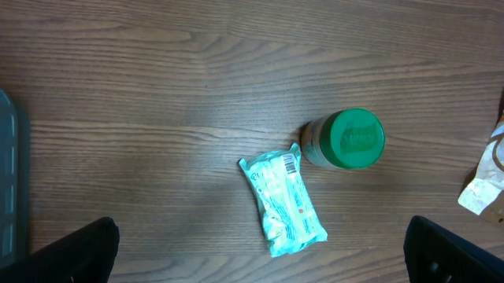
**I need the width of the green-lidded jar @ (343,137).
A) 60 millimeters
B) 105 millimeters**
A)

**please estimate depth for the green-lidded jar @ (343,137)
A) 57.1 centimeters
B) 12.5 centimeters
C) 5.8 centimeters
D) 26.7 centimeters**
D)

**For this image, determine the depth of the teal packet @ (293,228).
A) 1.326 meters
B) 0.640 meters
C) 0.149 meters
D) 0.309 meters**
D)

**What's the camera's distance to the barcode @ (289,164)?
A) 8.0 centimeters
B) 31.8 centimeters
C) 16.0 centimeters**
B)

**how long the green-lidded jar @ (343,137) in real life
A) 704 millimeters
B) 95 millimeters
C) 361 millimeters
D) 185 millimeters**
B)

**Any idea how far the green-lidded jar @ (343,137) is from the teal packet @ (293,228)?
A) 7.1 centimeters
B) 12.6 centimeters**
B)

